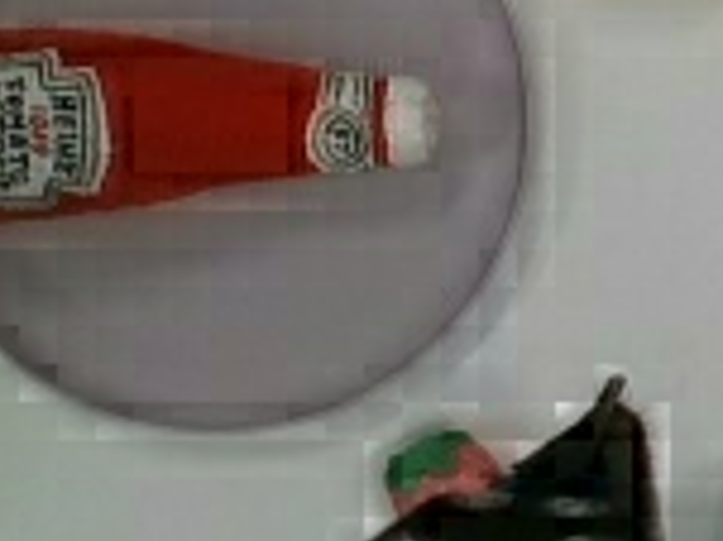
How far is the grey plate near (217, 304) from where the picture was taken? 0.60 meters
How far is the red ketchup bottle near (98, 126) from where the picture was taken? 0.54 meters
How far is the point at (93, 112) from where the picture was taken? 0.54 meters
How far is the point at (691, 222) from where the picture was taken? 0.59 meters
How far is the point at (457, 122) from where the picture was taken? 0.59 meters
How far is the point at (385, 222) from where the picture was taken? 0.59 meters
